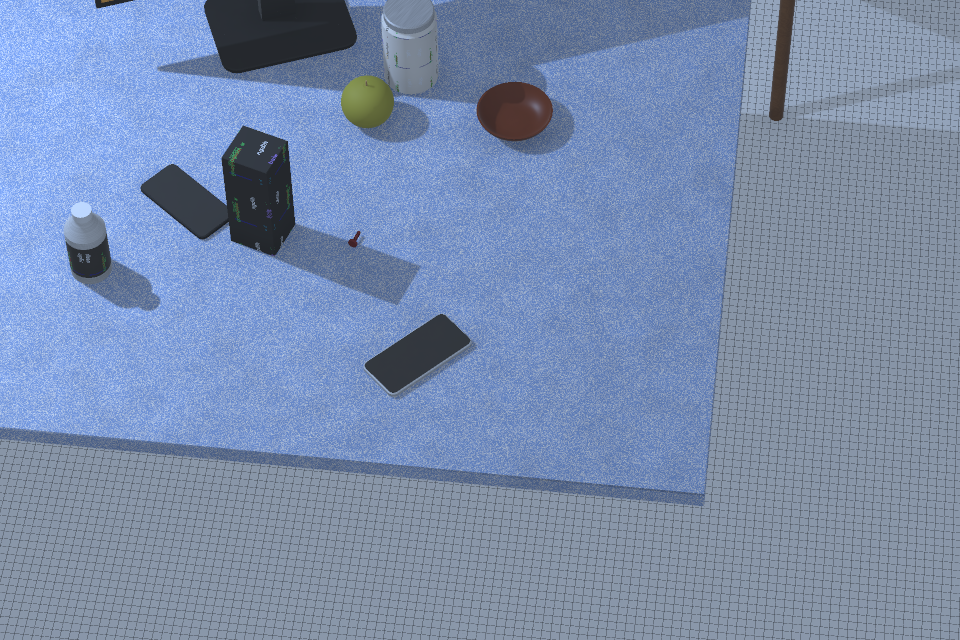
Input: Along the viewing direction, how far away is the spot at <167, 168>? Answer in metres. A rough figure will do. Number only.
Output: 4.7
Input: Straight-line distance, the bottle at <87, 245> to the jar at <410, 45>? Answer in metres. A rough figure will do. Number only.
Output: 0.6
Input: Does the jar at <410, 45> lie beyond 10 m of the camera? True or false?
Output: false
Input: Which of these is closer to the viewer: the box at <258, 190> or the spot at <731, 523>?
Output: box at <258, 190>
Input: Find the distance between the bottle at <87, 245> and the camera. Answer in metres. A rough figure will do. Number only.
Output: 4.5
